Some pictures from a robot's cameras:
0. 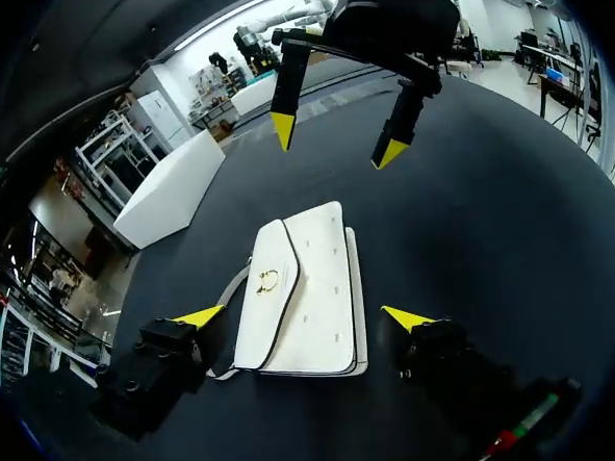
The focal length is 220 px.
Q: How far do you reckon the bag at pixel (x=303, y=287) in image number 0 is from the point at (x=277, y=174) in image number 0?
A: 14.1 in
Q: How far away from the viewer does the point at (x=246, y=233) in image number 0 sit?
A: 16.2 in
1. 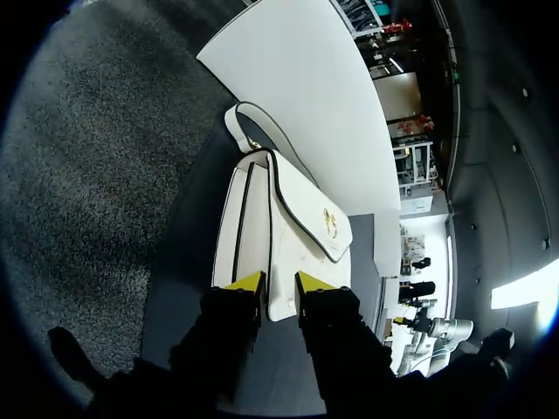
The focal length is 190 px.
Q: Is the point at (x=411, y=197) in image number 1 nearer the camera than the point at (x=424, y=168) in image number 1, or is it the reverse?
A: the point at (x=424, y=168) in image number 1
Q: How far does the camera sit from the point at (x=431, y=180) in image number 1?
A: 127.9 in
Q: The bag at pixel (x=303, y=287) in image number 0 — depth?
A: 8.7 in
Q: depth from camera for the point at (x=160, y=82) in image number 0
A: 128.4 in
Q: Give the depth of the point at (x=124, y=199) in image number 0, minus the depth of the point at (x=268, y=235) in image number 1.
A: 82.3 in
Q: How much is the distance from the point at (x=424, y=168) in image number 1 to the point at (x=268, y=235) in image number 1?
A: 171.9 in
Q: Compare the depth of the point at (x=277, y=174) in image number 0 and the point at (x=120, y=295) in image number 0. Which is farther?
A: the point at (x=120, y=295) in image number 0
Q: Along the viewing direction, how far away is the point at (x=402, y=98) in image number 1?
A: 115.9 in
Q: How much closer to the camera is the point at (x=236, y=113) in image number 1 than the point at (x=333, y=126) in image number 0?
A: 16.2 in
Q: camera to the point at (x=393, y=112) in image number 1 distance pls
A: 127.9 in
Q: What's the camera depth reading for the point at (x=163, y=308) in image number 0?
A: 14.5 in
